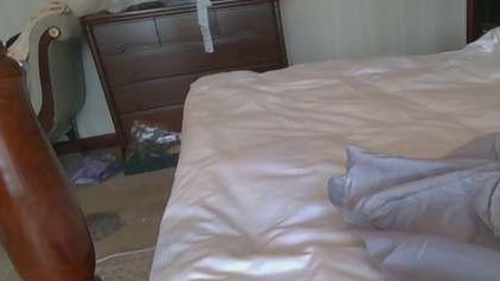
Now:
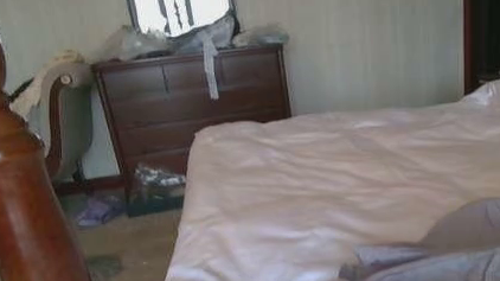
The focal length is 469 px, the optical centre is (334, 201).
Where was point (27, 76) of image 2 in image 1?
[15, 31]
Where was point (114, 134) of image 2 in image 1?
[107, 90]
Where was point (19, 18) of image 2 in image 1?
out of view
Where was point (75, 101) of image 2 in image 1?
[65, 56]
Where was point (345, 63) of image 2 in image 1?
[343, 15]
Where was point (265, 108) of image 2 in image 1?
[262, 62]
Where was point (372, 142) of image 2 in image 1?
[374, 87]
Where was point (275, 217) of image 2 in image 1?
[274, 156]
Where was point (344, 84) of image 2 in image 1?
[342, 38]
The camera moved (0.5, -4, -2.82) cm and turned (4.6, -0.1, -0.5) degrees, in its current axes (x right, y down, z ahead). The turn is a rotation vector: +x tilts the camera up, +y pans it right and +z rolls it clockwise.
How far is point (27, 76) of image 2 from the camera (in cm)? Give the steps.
Match in image 1: (15, 31)
Lens distortion: small
With the camera's turn undone = (15, 31) rotated by (-4.6, 0.1, 0.5) degrees = (26, 70)
Shift in y = 70 - 76 = -6 px, too small to triangulate
Depth ≈ 313.3 cm
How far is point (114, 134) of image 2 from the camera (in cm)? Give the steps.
Match in image 1: (107, 90)
Lens distortion: small
With the camera's turn undone = (107, 90) rotated by (-4.6, 0.1, 0.5) degrees = (112, 127)
Shift in y = 127 - 134 = -7 px, too small to triangulate
Depth ≈ 293.9 cm
